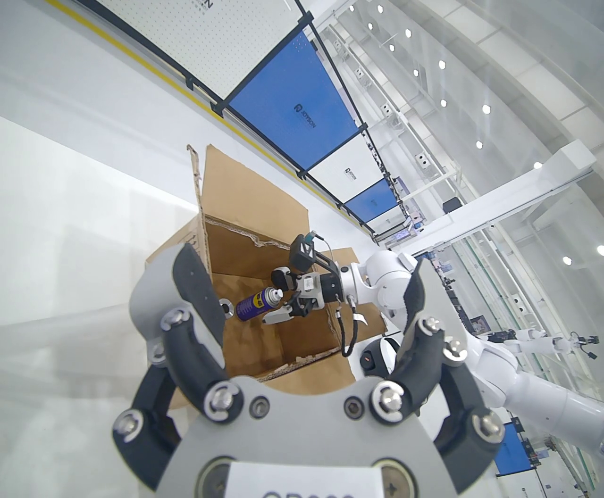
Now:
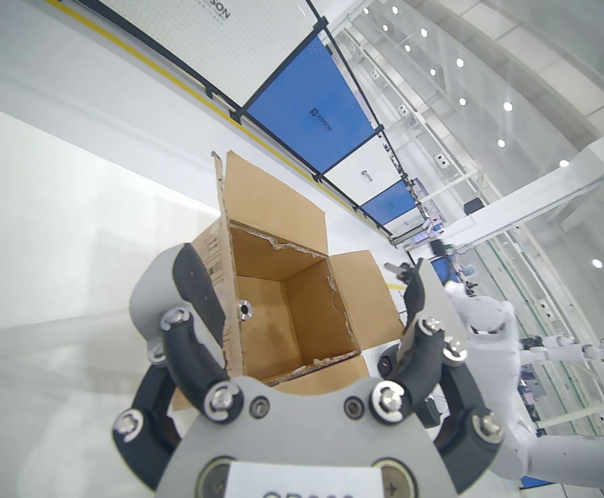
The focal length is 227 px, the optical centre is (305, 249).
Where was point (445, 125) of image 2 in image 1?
[426, 126]
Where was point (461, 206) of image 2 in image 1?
[440, 205]
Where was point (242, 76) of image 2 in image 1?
[224, 68]
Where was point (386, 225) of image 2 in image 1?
[368, 223]
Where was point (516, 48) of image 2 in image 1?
[497, 51]
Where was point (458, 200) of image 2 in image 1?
[437, 199]
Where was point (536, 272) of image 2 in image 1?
[510, 268]
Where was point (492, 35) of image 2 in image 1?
[474, 39]
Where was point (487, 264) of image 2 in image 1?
[464, 261]
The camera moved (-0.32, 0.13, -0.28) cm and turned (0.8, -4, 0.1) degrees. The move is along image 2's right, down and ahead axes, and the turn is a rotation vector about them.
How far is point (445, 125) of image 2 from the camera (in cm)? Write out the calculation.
In image 1: (426, 126)
Lens distortion: small
Without the rotation = (426, 126) rotated by (-0.8, 4, -0.1) degrees = (446, 125)
Disparity in x = 446 - 445 = 1 px, too small to triangulate
Depth ≈ 574.1 cm
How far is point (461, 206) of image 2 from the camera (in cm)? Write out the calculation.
In image 1: (440, 205)
Lens distortion: small
Without the rotation = (440, 205) rotated by (-0.8, 4, -0.1) degrees = (462, 206)
Disparity in x = 462 - 461 = 1 px, too small to triangulate
Depth ≈ 549.7 cm
